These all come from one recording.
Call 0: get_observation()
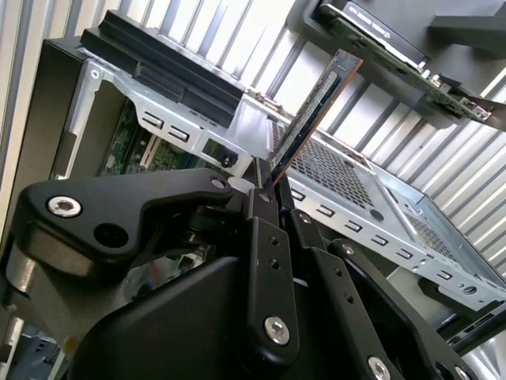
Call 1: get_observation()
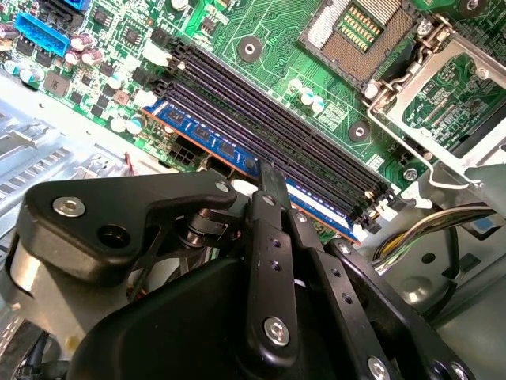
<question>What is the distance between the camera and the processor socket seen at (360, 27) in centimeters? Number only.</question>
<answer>15.1</answer>
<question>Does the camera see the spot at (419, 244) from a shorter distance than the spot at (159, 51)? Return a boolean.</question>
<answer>false</answer>
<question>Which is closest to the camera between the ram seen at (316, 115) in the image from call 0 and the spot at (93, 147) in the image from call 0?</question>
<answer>ram seen at (316, 115) in the image from call 0</answer>
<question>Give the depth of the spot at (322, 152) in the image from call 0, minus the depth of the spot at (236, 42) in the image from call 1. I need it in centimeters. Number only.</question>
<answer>11.1</answer>
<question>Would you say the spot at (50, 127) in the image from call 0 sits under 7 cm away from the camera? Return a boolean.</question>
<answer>false</answer>
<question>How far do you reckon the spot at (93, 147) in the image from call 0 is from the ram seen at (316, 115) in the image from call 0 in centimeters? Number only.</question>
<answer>25.0</answer>
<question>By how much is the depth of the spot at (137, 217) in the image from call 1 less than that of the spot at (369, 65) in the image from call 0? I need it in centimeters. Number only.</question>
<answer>22.8</answer>
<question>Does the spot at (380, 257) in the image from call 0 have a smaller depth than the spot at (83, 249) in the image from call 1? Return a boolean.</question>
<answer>false</answer>
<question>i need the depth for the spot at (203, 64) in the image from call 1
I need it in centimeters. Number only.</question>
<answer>15.4</answer>
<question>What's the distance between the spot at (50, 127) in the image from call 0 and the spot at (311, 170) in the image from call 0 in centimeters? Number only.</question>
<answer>16.0</answer>
